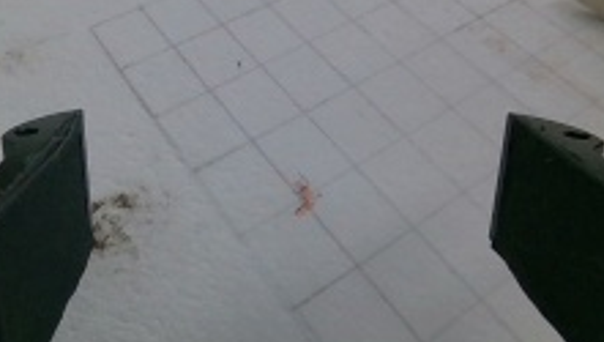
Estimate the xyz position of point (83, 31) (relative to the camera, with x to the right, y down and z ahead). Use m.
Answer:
(-0.076, -0.048, 0.196)

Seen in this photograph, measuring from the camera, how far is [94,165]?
0.545ft

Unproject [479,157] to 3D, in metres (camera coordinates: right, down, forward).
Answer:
(0.051, -0.004, 0.181)

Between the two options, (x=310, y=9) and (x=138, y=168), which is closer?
(x=138, y=168)

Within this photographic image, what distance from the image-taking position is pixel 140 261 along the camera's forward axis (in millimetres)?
152

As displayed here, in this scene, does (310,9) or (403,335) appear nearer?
(403,335)

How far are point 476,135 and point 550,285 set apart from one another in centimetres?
9.7

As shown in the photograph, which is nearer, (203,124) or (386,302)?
(386,302)

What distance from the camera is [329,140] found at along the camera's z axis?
17.9 centimetres

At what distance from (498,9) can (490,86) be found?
40 millimetres

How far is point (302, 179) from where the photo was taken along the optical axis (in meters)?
0.170

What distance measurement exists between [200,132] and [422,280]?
0.244 feet

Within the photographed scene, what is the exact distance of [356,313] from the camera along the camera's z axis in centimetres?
15.0

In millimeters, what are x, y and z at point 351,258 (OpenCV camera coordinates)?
(12, 22, 158)

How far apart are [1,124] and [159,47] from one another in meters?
0.057

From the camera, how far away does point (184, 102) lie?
18.2cm

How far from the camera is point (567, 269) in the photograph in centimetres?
9.0

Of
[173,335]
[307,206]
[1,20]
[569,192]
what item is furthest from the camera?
[1,20]

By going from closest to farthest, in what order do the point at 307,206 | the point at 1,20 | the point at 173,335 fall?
the point at 173,335 < the point at 307,206 < the point at 1,20

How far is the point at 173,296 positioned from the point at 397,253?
2.31 inches

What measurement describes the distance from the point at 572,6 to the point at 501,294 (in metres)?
0.123

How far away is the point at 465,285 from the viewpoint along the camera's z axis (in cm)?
15.7

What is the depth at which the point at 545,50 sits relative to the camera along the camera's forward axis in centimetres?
20.9
